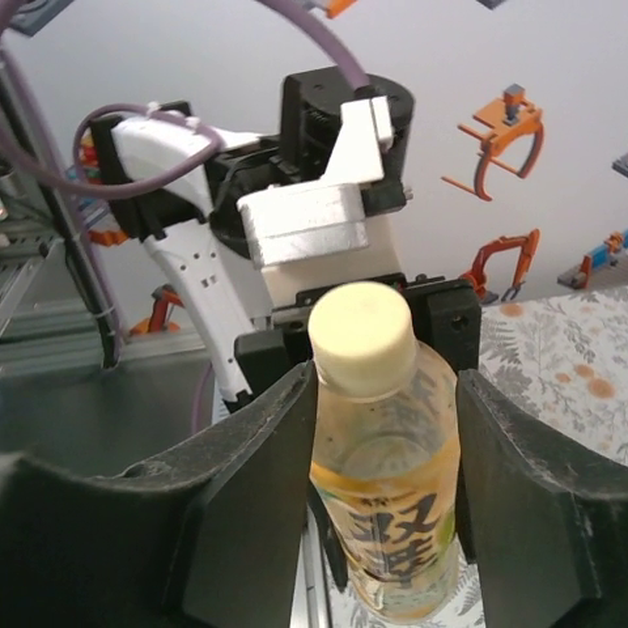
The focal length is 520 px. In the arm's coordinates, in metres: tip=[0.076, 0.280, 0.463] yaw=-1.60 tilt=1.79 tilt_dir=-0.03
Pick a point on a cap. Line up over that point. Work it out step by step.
Cap: pixel (360, 338)
Going straight down, the gripper lands at: (386, 378)
Offset right in the image ≈ -0.007 m
Offset up in the image ≈ 0.001 m
Image right, in the arm's axes = (cos(yaw), sin(yaw)) = (cos(-1.60), sin(-1.60)) = (-0.029, -1.000)
Image up, in the arm's axes = (-sin(yaw), cos(yaw)) = (1.000, -0.029)
Move = offset right × image right + offset up × image up = -0.007 × (-0.029, -1.000) + 0.001 × (1.000, -0.029) = (0.001, 0.007) m
Target = tip + move = (0.076, 0.280) + (0.001, 0.007) = (0.077, 0.287) m
Length of the move = √(0.001² + 0.007²) = 0.007 m
Lined up to begin with (within 0.02 m)? 0.007 < 0.02, so yes
